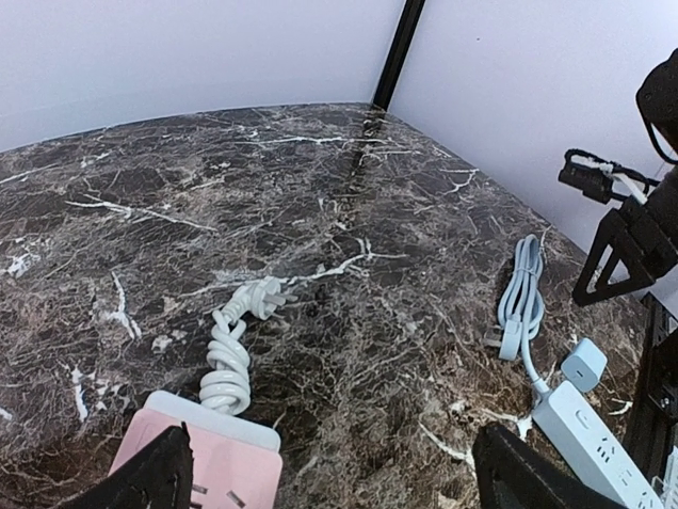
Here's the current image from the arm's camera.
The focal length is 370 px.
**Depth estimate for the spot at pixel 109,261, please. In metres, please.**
About 0.268 m

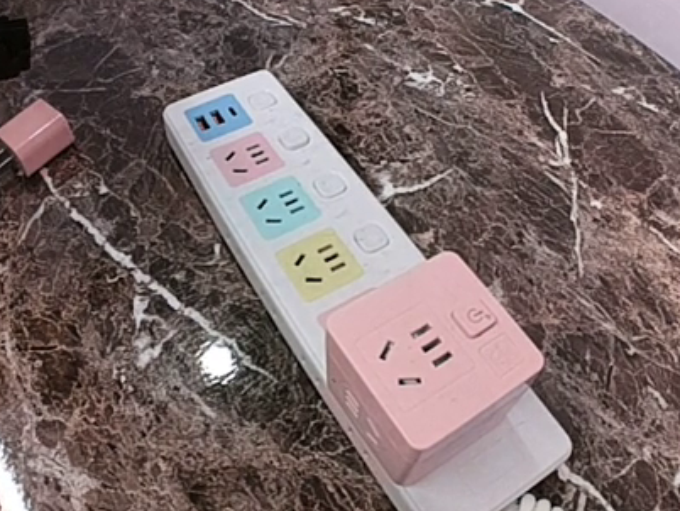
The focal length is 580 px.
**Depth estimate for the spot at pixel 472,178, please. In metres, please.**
About 0.365 m

